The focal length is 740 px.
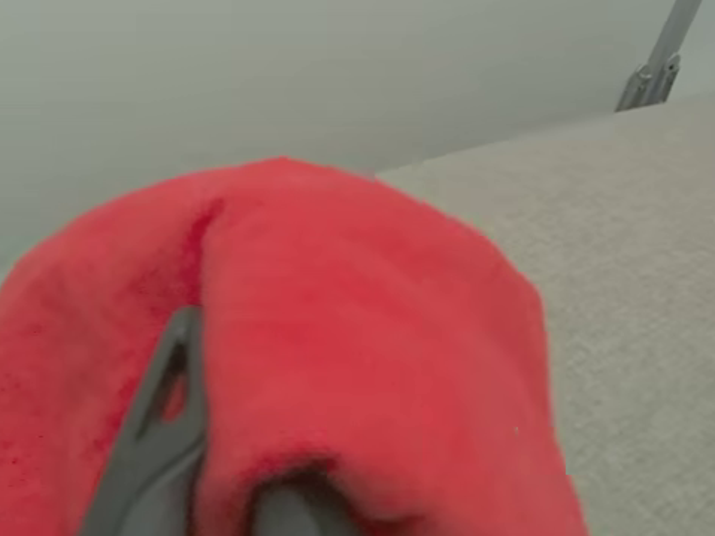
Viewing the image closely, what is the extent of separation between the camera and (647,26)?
3.102ft

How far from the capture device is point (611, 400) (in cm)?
28.6

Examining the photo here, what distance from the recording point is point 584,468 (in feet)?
0.839

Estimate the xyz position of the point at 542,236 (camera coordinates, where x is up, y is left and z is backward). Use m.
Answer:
(0.016, -0.091, -0.390)

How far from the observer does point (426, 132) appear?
0.798 meters

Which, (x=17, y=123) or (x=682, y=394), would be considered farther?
(x=17, y=123)

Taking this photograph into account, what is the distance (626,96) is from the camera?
3.299 ft

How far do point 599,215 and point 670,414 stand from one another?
0.159 m

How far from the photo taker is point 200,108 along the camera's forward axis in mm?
591

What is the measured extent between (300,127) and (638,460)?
47.9 cm

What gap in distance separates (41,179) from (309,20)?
256mm

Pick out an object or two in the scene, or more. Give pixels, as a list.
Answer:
- plain red garment (353,326)

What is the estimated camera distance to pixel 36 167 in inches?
20.49

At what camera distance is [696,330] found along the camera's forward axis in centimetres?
33.1

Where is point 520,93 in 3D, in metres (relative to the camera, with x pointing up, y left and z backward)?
(0.194, -0.176, -0.862)

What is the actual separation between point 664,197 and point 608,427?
0.224 meters
